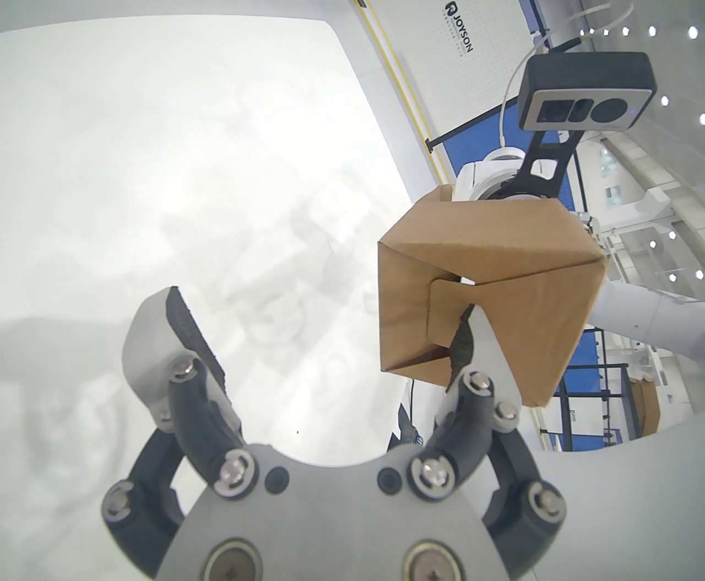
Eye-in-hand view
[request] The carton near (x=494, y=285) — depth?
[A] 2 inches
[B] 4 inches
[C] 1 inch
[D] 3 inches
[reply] [B] 4 inches
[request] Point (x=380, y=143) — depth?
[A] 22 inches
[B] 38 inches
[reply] [A] 22 inches
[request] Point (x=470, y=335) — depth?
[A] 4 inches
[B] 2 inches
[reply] [A] 4 inches
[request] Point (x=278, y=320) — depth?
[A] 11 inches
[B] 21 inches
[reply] [A] 11 inches
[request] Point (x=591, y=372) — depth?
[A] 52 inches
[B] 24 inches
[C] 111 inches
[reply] [C] 111 inches
